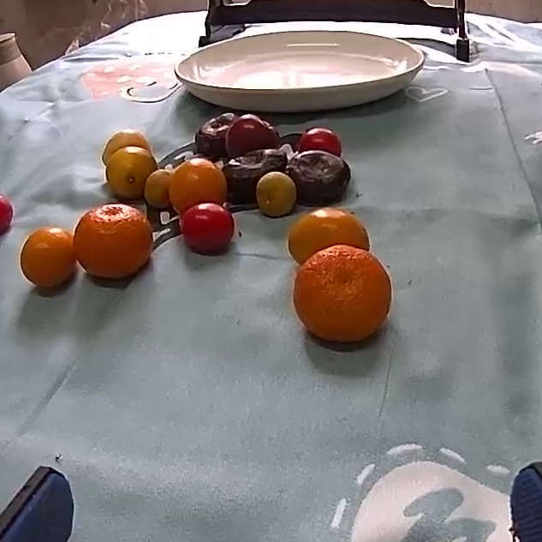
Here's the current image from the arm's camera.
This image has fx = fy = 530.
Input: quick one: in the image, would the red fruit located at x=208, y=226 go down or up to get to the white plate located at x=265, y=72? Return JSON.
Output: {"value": "up"}
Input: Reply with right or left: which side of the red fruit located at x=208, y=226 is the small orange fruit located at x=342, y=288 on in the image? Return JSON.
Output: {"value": "right"}
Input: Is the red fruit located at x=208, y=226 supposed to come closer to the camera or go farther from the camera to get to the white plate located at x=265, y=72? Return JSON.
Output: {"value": "farther"}
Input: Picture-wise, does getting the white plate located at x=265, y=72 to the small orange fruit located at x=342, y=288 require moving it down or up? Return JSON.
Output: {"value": "down"}
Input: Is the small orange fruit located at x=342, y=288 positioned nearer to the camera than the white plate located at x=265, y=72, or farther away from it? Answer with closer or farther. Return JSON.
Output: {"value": "closer"}
